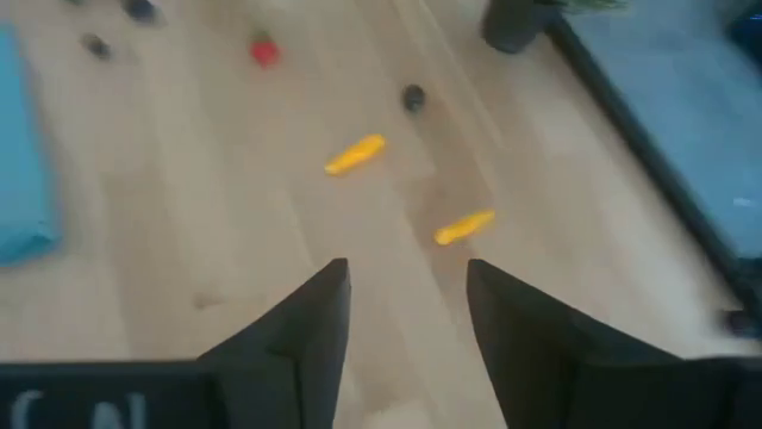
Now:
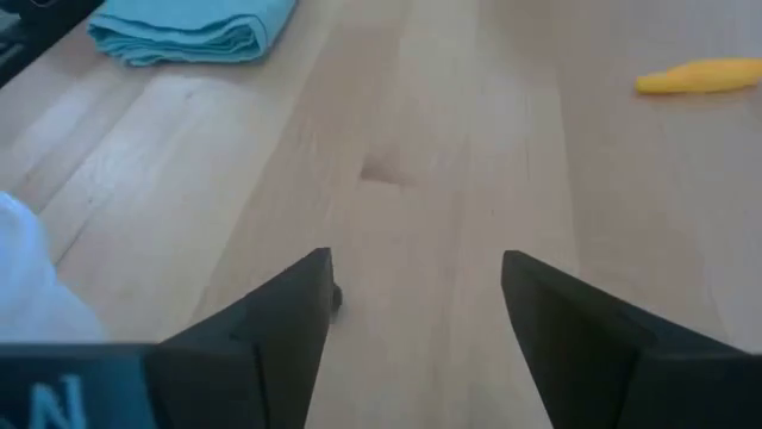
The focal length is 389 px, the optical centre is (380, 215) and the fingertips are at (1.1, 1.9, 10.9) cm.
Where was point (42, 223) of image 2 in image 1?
out of view
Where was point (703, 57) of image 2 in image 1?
[356, 139]
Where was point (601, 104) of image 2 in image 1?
[314, 190]
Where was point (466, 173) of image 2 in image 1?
[262, 277]
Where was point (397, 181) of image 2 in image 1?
[223, 301]
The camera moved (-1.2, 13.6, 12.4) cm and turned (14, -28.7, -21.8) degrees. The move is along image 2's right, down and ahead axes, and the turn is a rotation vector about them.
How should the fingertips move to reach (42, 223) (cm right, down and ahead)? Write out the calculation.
In image 1: out of view, so can't triangulate
Estimated depth ~ 17.6 cm
Right of the camera ~ -15.6 cm
Down from the camera ~ 0.3 cm
From the fingertips = (right, down, depth) - fingertips = (-15.6, 0.3, 17.6) - (1.1, 1.9, 10.9) = (-16.7, -1.6, 6.7) cm
Would closing now pinch that exact spot? no
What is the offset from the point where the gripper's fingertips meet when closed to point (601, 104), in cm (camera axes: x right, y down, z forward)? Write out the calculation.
In image 1: (314, 190)
Lens distortion: small
With the camera's turn undone = (314, 190) rotated by (-14, 28.7, 21.8) degrees = (507, 302)
Shift in y = 302 - 104 = 198 px
Pixels from centre = 302 - 215 = 87 px
Depth = (focal length * move down - pixels from centre * move ahead) / shift = (389 * 13.6 - 87 * 12.4) / 198 = (5290.4 - 1078.8) / 198 = 4211.6 / 198 = 21.3 cm
Right of the camera ~ 12.2 cm
Down from the camera ~ -6.2 cm
From the fingertips = (right, down, depth) - fingertips = (12.2, -6.2, 21.3) - (1.1, 1.9, 10.9) = (11.1, -8.1, 10.4) cm
Would closing now pinch that exact spot? no
